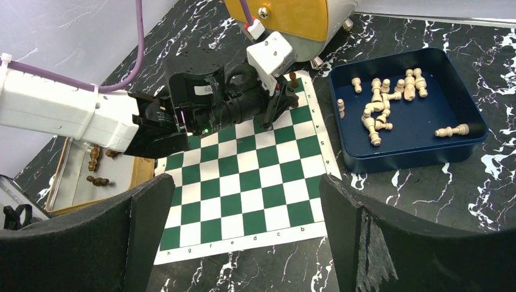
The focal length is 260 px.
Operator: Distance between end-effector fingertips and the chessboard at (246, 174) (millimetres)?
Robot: Looks like 317 millimetres.
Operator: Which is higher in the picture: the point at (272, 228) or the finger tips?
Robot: The finger tips are higher in the picture.
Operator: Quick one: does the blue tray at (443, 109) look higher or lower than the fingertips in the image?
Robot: In the image, the blue tray at (443, 109) appears higher than the fingertips.
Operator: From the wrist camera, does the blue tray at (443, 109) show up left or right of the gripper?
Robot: From what I can see, right.
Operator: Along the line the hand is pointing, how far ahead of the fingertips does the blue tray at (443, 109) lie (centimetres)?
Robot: About 23.7 centimetres, forward only.
